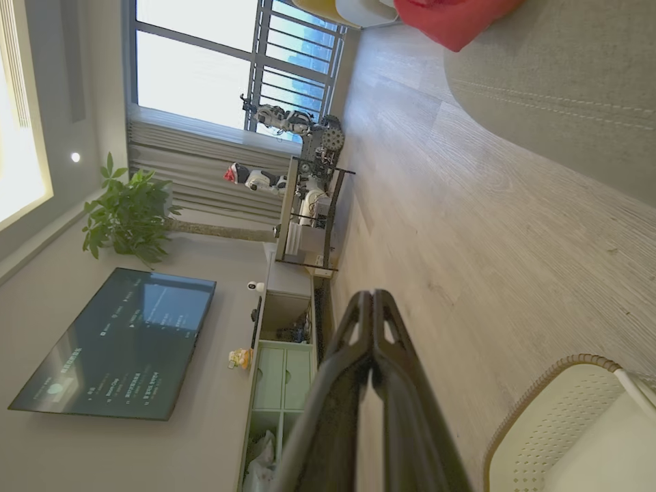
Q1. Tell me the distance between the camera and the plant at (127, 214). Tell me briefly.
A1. It's 3.34 metres away.

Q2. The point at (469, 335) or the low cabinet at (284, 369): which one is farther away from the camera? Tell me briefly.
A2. The low cabinet at (284, 369), I'd say.

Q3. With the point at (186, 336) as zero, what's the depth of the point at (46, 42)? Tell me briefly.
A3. I'd say 0.53 metres.

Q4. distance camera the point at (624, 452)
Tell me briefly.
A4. The point at (624, 452) sits about 0.37 metres away.

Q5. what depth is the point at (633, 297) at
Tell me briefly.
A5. It's roughly 0.44 metres from the lens.

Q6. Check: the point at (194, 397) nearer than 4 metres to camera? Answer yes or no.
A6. Yes

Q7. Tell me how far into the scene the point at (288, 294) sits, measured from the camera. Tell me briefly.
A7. Looks like 2.41 metres.

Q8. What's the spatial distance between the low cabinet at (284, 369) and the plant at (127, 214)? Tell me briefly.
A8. 2.36 metres

